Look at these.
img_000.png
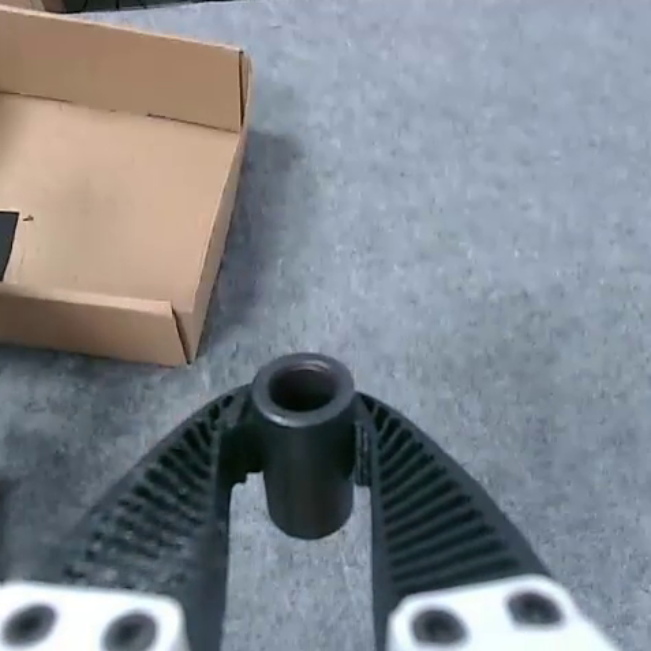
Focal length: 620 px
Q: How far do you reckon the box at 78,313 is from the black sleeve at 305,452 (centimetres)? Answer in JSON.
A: {"value_cm": 21.7}
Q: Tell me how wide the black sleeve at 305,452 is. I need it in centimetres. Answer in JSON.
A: {"value_cm": 1.9}
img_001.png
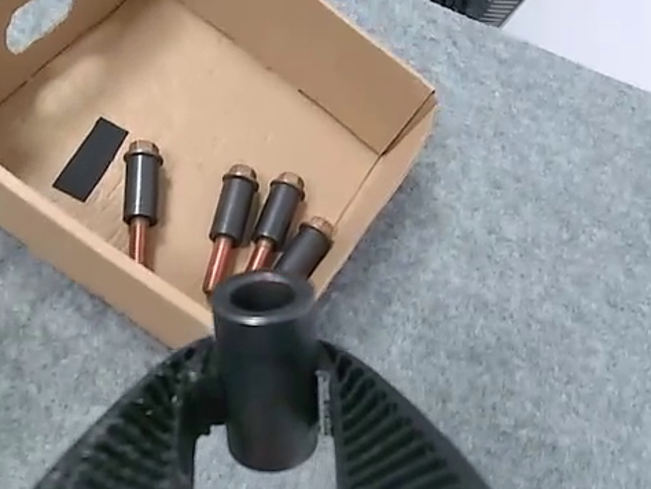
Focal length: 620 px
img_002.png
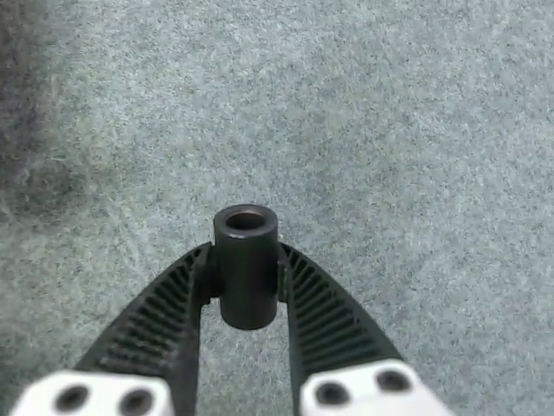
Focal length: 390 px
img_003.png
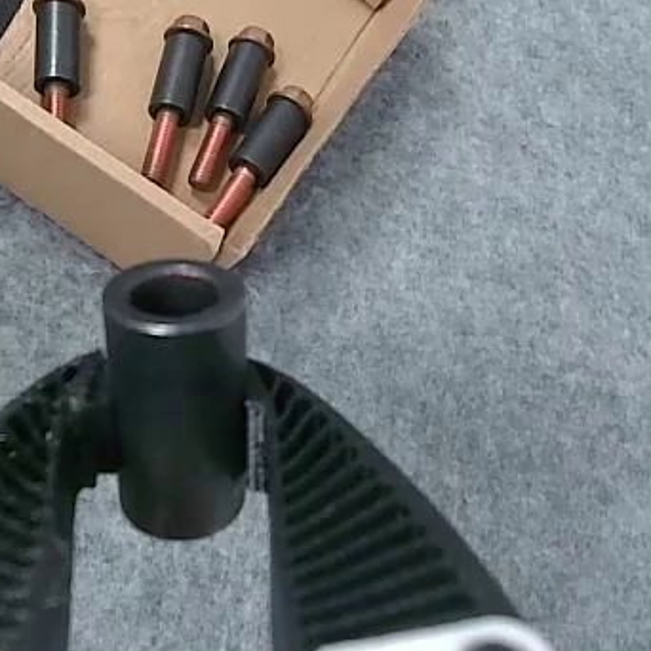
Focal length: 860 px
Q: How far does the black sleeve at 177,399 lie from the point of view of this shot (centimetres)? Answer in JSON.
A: {"value_cm": 12.0}
